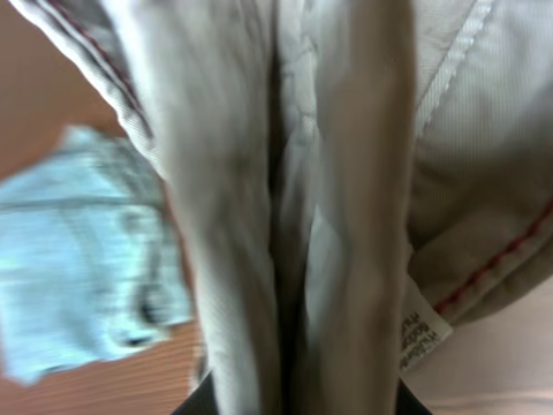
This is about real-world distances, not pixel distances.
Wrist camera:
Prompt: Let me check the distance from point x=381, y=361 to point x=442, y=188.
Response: Roughly 0.197 metres.

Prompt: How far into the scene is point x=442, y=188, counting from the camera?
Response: Roughly 0.240 metres.

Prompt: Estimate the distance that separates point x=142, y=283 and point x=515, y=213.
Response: Roughly 0.310 metres.

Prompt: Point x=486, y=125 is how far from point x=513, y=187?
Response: Roughly 0.045 metres.

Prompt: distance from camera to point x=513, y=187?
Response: Roughly 0.224 metres.

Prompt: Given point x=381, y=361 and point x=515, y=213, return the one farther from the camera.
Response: Point x=515, y=213.

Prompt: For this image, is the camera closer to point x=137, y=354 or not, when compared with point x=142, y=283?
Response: No.

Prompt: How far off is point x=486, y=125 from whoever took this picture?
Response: Roughly 0.236 metres.

